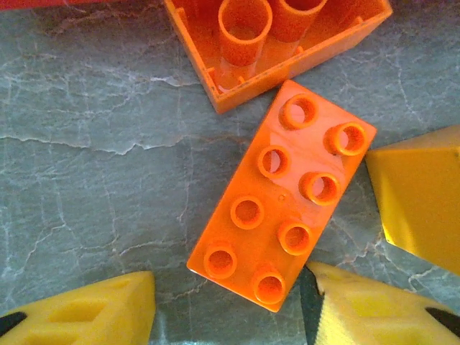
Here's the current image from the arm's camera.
(1) depth of the orange brick at 305,152
[metres]
Solution: Around 0.080 m
(2) Estimate the orange brick at 305,152's real width, not how big it looks in the image. [metres]
Solution: Around 0.030 m
(3) What size is the orange brick at 305,152 along its longest edge in metres?
Solution: Around 0.061 m
